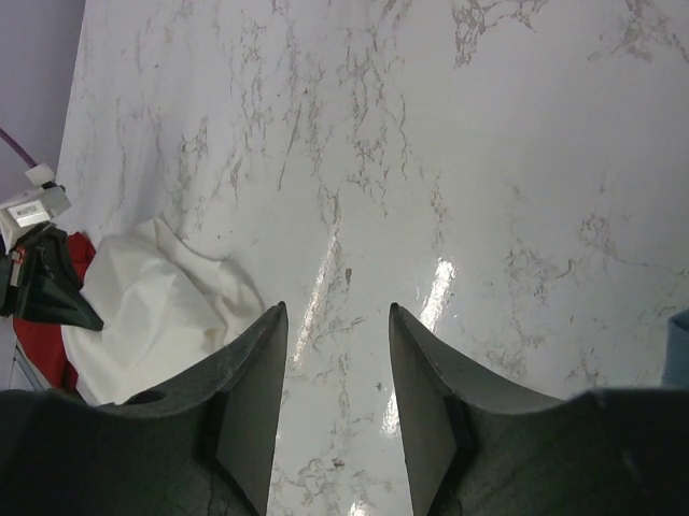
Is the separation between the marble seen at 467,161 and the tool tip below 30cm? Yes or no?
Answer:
yes
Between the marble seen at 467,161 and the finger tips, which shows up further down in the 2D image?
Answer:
the finger tips
